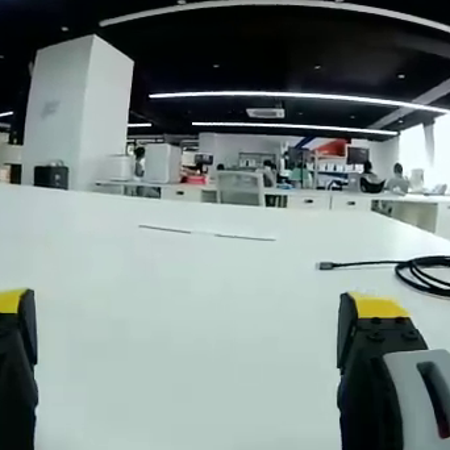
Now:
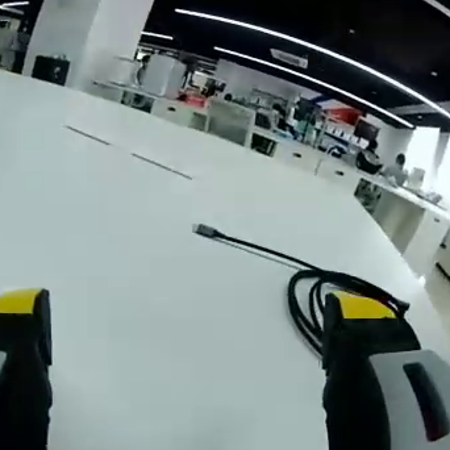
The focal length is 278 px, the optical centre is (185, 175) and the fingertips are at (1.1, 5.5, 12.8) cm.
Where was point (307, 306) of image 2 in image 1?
[417, 279]
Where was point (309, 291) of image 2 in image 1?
[411, 272]
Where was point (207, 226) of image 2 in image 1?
[325, 262]
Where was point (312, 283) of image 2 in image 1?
[408, 269]
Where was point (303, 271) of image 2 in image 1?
[398, 265]
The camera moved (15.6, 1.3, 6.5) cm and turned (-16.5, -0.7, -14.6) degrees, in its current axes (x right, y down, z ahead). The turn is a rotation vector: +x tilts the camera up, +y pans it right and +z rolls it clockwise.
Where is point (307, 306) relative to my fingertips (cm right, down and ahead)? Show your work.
Same point in image 1: (417, 279)
Lens distortion: too large to triangulate
Depth ≈ 21.8 cm
Right of the camera ≈ 11.3 cm
Down from the camera ≈ 12.1 cm
From the fingertips = (right, down, depth) − fingertips = (11.3, 12.1, 21.8) − (1.1, 5.5, 12.8) = (10.2, 6.6, 9.0) cm
Would closing now pinch that exact spot? no
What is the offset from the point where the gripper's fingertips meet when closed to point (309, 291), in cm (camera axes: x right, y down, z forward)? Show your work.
Same point in image 1: (411, 272)
Lens distortion: too large to triangulate
Depth ≈ 23.1 cm
Right of the camera ≈ 11.9 cm
Down from the camera ≈ 11.1 cm
From the fingertips = (right, down, depth) − fingertips = (11.9, 11.1, 23.1) − (1.1, 5.5, 12.8) = (10.8, 5.6, 10.3) cm
Would closing now pinch that exact spot? no
